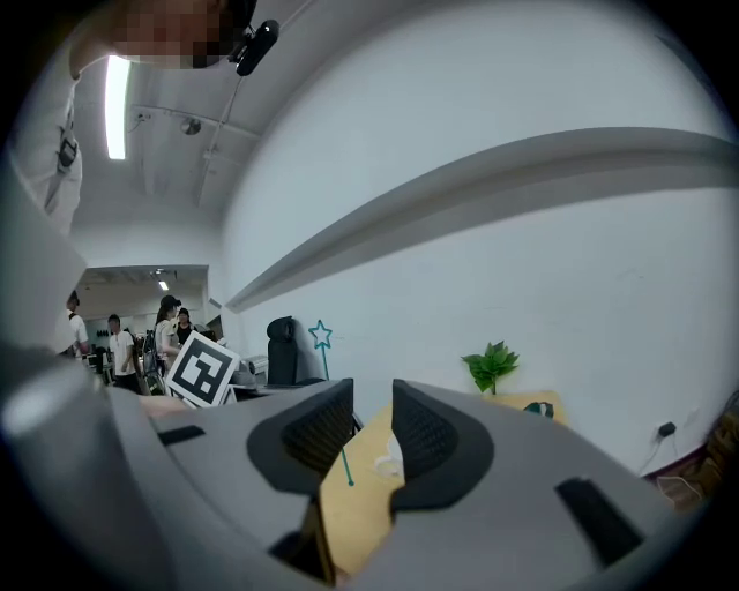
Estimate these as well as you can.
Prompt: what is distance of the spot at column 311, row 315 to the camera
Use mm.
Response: Somewhere near 1097 mm.

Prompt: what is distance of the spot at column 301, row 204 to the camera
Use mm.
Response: Somewhere near 834 mm.

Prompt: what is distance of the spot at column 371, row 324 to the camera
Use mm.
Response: Somewhere near 822 mm.

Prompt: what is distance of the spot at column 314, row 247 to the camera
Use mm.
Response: Somewhere near 918 mm.

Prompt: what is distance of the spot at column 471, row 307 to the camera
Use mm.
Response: Somewhere near 565 mm.

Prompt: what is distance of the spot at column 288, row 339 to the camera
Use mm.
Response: Somewhere near 1090 mm.

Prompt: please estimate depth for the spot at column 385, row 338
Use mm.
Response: Close to 779 mm.

